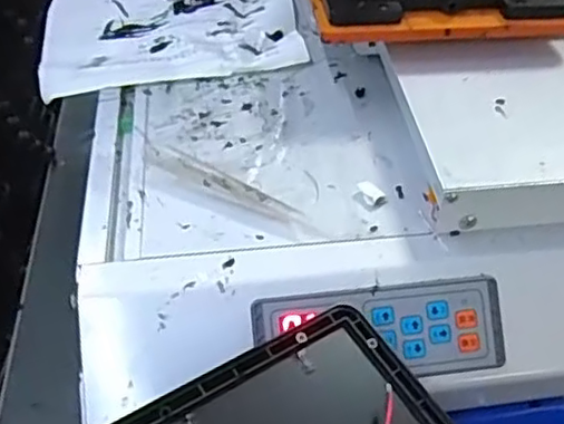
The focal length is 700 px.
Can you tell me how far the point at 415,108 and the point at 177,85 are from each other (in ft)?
0.50

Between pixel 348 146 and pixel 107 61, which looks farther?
pixel 107 61

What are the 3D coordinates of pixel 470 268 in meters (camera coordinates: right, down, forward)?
(0.090, 0.027, 0.326)

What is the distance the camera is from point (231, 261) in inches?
12.86

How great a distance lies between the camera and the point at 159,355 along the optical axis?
313 millimetres

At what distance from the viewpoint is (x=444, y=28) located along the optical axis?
39.3 cm

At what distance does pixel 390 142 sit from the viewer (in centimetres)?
39.3

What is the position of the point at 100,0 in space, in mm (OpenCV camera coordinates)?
(-127, -150, 519)

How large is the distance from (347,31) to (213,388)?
0.22 metres

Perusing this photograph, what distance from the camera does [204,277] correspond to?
32.0cm

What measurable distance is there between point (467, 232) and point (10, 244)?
343 mm

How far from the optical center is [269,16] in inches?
19.31

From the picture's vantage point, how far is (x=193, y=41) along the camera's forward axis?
46.3 cm

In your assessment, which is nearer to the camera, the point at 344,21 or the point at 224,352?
the point at 224,352

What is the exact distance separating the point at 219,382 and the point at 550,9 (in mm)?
291

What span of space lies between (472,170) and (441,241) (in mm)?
37

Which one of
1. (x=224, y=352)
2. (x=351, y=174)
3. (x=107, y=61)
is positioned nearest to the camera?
(x=224, y=352)

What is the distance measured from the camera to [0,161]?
1.815 ft

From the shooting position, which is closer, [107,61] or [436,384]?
[436,384]

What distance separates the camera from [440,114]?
0.36 metres

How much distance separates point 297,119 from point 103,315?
0.535 feet

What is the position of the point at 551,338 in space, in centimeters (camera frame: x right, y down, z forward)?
(12.9, 6.1, 32.3)

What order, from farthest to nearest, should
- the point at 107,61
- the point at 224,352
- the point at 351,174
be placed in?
the point at 107,61
the point at 351,174
the point at 224,352
